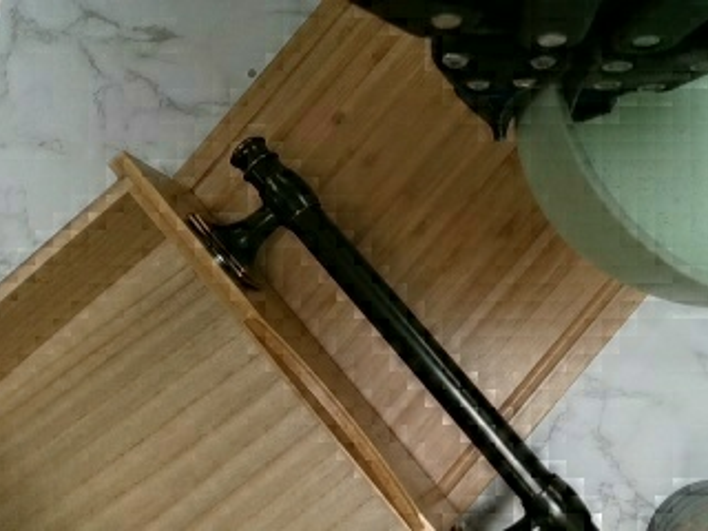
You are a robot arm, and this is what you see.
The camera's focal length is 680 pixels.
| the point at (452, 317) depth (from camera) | 45.6 centimetres |
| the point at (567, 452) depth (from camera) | 45.5 centimetres |
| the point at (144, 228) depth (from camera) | 43.3 centimetres |
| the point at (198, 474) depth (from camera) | 44.6 centimetres |
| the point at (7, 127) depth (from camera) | 53.0 centimetres |
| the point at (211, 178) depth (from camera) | 48.7 centimetres |
